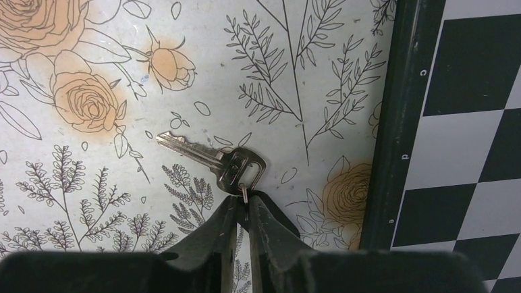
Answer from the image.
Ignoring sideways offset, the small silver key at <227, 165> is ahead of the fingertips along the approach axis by 10 millimeters.
